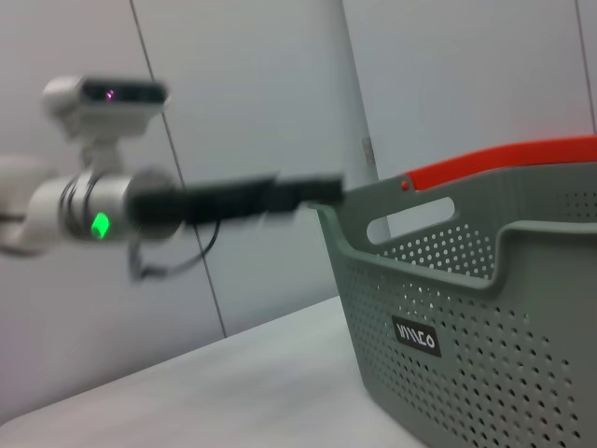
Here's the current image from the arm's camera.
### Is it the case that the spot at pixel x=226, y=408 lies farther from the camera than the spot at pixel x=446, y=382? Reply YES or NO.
YES.

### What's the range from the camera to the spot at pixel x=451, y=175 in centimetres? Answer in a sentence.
I'd say 62.1 centimeters.

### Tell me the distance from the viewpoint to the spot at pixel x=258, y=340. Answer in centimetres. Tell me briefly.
Estimated at 77.6 centimeters.

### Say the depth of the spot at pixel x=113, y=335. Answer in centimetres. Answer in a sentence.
Its depth is about 82.1 centimeters.

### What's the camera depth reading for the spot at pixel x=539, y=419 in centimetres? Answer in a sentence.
Its depth is about 31.5 centimeters.

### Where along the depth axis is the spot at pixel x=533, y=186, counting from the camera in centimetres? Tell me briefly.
About 59.9 centimeters.

